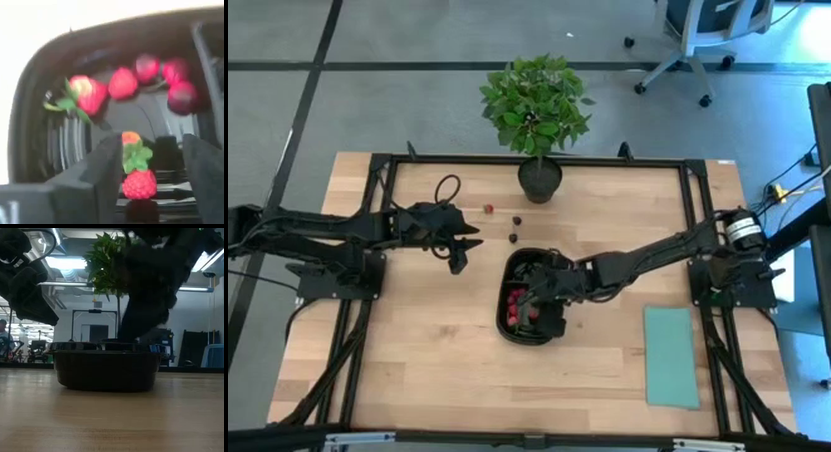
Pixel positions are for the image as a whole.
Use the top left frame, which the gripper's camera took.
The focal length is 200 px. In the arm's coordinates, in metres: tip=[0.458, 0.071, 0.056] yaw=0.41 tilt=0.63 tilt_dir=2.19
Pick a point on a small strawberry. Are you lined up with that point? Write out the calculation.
Small strawberry: at (138, 182)
Spot straight below the gripper: (161, 153)
Error right in the image ≈ -0.016 m
Error up in the image ≈ -0.022 m
Image right, in the arm's axes = (cos(yaw), sin(yaw)) = (cos(0.41), sin(0.41)) = (0.917, 0.399)
Image up, in the arm's axes = (-sin(yaw), cos(yaw)) = (-0.399, 0.917)
Move = error right × image right + error up × image up = -0.016 × (0.917, 0.399) + (-0.022) × (-0.399, 0.917) = (-0.006, -0.027) m
Target = tip + move = (0.458, 0.071) + (-0.006, -0.027) = (0.452, 0.044) m
Distance to move = √((-0.006)² + (-0.027)²) = 0.028 m
Lined up (within 0.02 m)? 0.028 ≥ 0.02, so no
